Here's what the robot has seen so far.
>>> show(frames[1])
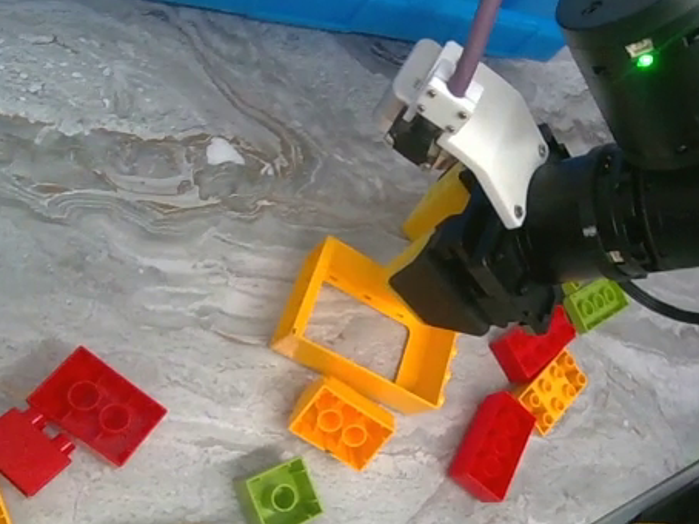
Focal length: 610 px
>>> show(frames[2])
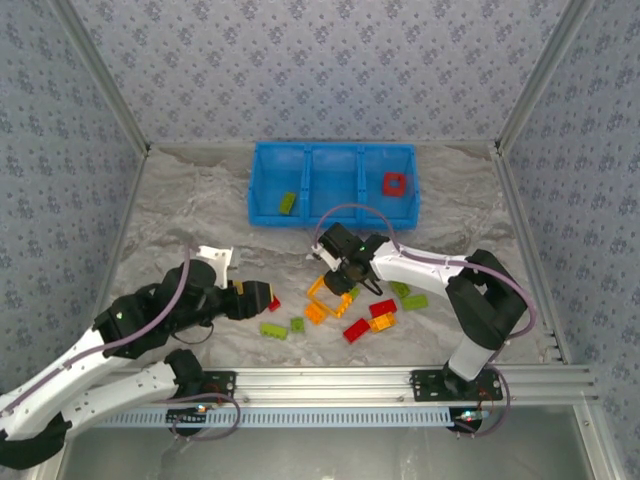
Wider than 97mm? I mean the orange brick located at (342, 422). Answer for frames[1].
no
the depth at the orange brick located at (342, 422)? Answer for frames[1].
around 321mm
